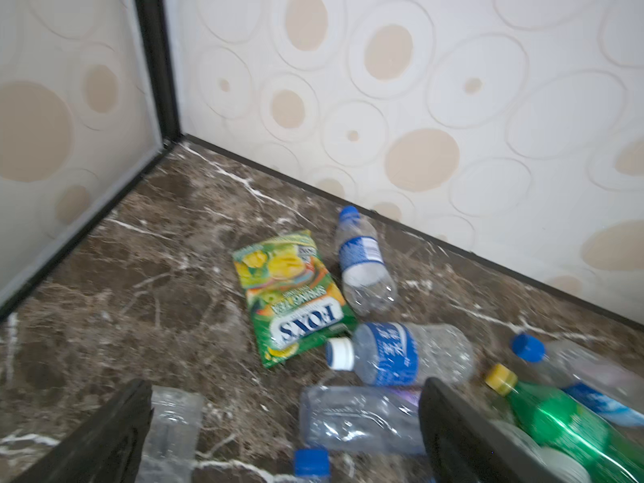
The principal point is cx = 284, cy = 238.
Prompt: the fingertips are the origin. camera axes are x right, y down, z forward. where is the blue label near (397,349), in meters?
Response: (0.120, 0.055, 0.189)

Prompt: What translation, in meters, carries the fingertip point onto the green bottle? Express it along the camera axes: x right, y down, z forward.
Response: (0.297, 0.132, 0.193)

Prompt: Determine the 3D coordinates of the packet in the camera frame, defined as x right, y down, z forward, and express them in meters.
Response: (0.018, 0.075, 0.329)

